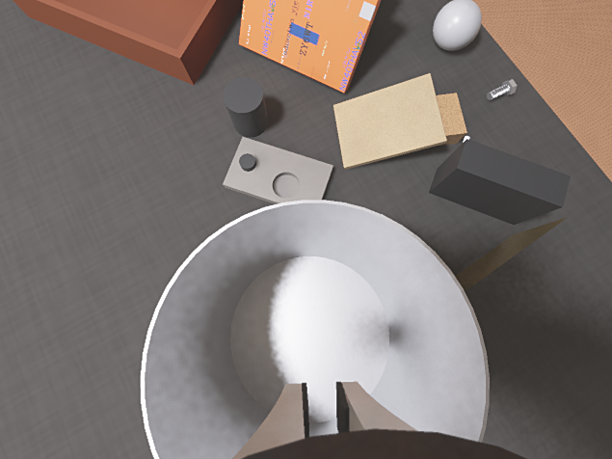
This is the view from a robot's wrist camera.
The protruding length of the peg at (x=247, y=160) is 0.007m.
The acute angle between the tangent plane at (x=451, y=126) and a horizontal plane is 0°.
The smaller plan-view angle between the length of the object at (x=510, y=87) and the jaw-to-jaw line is 24°.
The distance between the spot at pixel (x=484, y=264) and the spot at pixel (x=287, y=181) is 0.180m.
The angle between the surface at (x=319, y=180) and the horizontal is 0°.
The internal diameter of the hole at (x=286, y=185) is 0.025m.
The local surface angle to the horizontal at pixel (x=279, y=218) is 89°.
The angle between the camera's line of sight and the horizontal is 77°.
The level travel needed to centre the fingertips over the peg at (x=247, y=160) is 0.163m.
